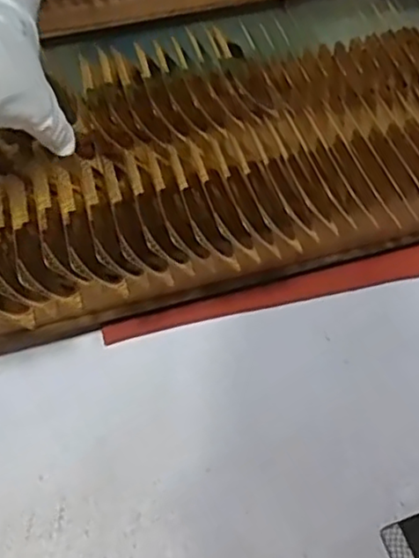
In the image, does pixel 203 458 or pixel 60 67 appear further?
pixel 60 67

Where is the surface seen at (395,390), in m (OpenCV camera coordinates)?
(0.122, 0.073, 0.415)

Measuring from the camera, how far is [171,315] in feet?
1.481

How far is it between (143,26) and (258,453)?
46.7 centimetres

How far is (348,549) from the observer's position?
365 millimetres

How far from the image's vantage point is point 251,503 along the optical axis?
0.380 m

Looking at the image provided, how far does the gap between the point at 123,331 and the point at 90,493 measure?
108 millimetres

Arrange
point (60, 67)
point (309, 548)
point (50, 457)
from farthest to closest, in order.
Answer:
point (60, 67), point (50, 457), point (309, 548)

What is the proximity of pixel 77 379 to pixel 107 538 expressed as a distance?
10.3 cm

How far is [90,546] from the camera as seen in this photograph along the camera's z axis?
37.4cm

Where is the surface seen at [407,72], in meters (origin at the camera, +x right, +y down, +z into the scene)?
(0.159, -0.165, 0.491)

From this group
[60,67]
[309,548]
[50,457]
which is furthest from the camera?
[60,67]

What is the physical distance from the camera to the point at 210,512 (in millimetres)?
379

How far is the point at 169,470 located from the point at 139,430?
1.22 inches

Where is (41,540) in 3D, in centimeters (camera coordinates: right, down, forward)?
(-9.3, 14.6, 37.7)

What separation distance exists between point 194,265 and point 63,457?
0.141 meters

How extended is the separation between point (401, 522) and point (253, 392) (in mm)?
114

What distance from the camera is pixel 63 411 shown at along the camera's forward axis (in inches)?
16.59

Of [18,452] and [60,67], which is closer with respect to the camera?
[18,452]

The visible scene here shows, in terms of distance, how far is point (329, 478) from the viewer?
385 millimetres

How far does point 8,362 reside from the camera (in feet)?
1.457

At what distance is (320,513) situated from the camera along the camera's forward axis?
375 mm
